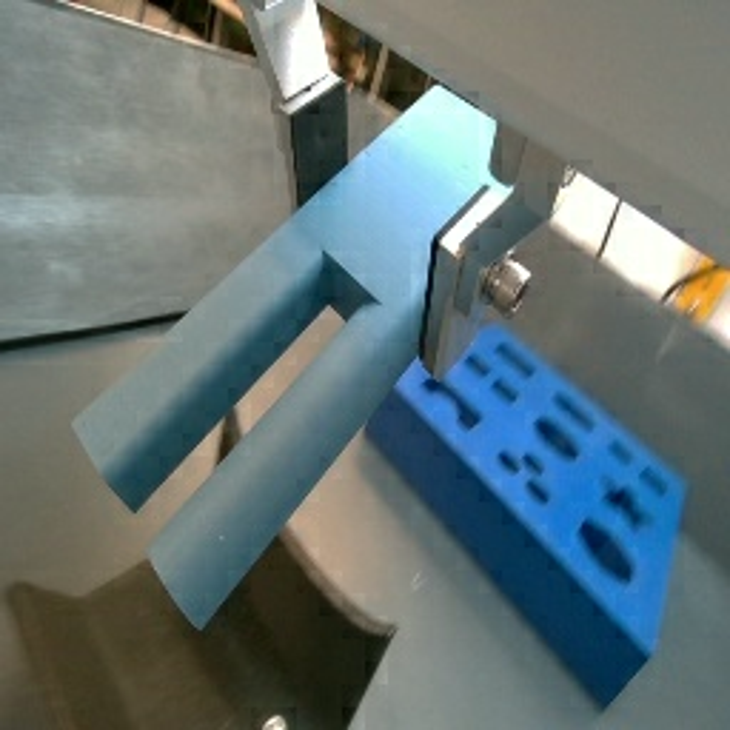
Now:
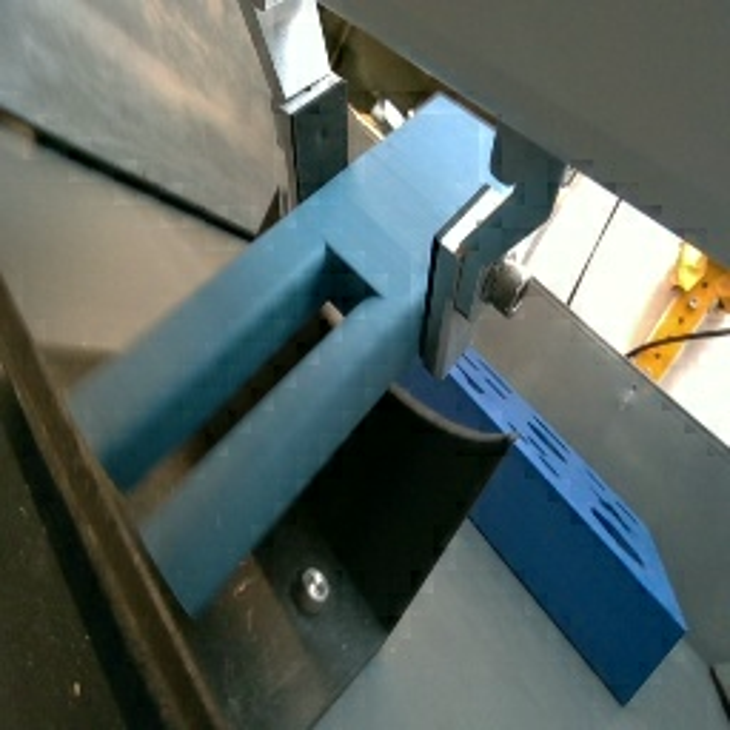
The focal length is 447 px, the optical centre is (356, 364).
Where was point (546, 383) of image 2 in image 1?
[578, 344]
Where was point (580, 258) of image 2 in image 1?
hidden
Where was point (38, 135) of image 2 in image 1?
[77, 333]
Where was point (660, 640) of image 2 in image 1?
[628, 666]
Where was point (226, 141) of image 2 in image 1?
[229, 228]
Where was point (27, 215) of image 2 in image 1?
[74, 445]
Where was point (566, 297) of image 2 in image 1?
[603, 235]
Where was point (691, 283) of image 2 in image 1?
out of view
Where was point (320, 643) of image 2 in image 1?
out of view
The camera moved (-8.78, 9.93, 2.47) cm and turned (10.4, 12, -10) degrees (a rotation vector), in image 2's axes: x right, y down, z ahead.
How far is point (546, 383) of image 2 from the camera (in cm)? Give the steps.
In image 1: (578, 344)
Lens distortion: small
Without the rotation = (578, 344) rotated by (-10.4, -12, 10) degrees = (467, 453)
Shift in x = 467 - 546 = -79 px
Pixels from centre = 467 - 356 = 111 px
Depth = (focal length * move right - pixels from centre * move ahead) / shift = (447 * (-8.78) - 111 * 2.47) / (-79) = (-3924.66 - 274.17) / (-79) = -4198.83 / (-79) = 53.1 cm
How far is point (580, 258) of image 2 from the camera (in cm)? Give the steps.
In image 1: hidden, so can't triangulate
Estimated depth ≈ 60.9 cm
